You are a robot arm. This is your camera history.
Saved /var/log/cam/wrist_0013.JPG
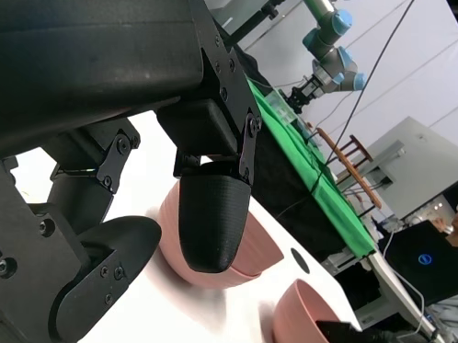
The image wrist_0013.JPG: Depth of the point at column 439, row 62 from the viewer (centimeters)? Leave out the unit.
230
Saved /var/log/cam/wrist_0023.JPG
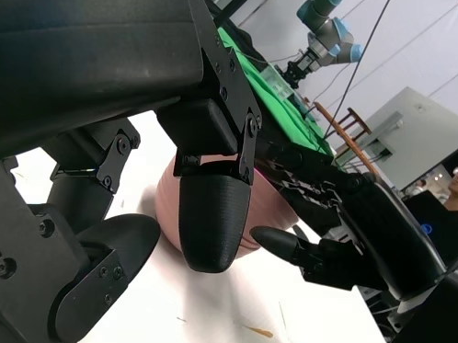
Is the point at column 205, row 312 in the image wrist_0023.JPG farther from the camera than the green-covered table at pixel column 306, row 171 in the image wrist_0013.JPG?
no
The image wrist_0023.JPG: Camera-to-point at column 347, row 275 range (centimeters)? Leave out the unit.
29
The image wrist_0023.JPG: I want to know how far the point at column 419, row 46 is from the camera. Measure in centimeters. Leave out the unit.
230
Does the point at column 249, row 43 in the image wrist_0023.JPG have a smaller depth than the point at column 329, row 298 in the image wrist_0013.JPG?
no
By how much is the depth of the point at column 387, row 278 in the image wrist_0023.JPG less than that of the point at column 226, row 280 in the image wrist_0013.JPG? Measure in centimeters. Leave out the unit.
4
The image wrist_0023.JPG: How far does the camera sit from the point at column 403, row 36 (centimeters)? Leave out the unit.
227
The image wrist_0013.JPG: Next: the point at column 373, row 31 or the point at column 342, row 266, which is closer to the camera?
point at column 342, row 266
